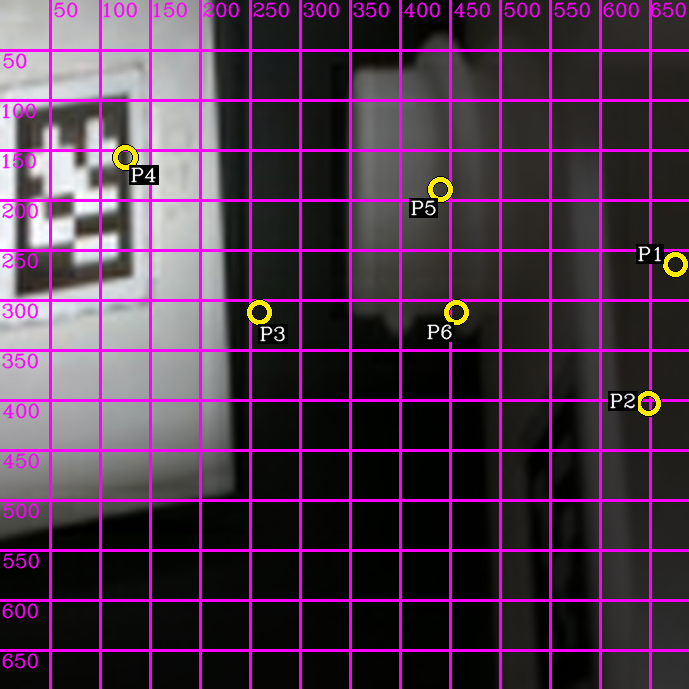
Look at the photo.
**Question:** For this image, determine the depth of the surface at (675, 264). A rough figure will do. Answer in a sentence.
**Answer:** Measured from the camera, the surface at (675, 264) is 16 cm away.

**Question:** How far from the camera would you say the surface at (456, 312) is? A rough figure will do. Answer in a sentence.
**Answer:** The surface at (456, 312) sits 12 cm from the camera.

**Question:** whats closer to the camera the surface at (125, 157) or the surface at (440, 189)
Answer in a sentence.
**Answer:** Checking the surface at (125, 157) against the surface at (440, 189), the one with less depth is the surface at (440, 189).

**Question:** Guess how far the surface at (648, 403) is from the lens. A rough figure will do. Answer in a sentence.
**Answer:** The surface at (648, 403) is at a depth of 15 cm.

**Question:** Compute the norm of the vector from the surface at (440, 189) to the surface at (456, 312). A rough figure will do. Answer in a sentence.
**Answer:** Going straight from the surface at (440, 189) to the surface at (456, 312) covers 1 cm.

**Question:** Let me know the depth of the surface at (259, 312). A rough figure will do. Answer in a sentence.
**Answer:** The distance from the camera to the surface at (259, 312) is 15 cm.

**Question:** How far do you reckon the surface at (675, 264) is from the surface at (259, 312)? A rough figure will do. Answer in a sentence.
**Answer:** A straight line from the surface at (675, 264) to the surface at (259, 312) would be 7 cm long.

